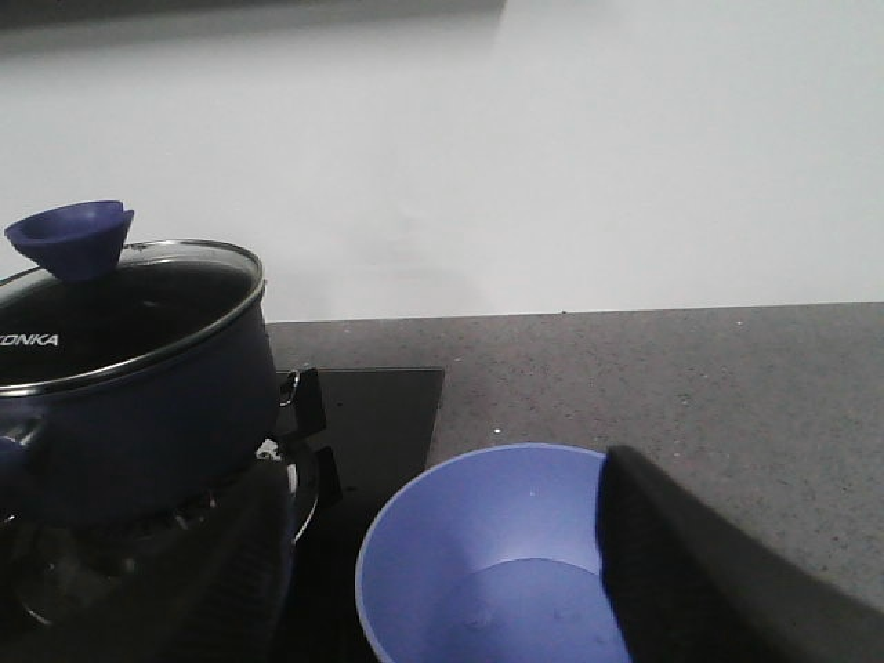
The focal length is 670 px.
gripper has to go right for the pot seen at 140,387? no
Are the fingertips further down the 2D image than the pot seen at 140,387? Yes.
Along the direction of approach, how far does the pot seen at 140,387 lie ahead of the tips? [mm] Around 177 mm forward.
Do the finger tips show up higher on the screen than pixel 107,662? Yes.
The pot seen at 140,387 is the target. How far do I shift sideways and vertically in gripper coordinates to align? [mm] Shift 135 mm left and 65 mm down.
